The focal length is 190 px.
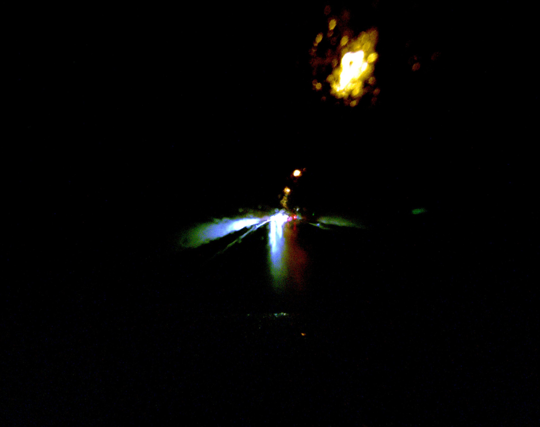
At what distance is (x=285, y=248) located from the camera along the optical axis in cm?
914

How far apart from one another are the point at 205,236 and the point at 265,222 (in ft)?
88.0

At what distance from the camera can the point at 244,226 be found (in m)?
21.4

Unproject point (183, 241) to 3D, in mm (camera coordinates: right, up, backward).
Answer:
(-3375, -986, -7306)

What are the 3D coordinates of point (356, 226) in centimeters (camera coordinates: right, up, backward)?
(695, -92, -1537)

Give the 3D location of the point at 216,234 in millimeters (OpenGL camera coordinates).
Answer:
(-3279, -1166, -11470)

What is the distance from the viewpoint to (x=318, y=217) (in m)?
30.1

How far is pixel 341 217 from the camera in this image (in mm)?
19209

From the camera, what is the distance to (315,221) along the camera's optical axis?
31387mm

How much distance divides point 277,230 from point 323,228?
197 inches

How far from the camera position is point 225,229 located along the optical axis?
44.7ft

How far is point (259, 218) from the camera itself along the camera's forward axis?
3934 centimetres

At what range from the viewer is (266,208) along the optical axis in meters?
57.6

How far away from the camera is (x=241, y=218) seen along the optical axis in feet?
67.2
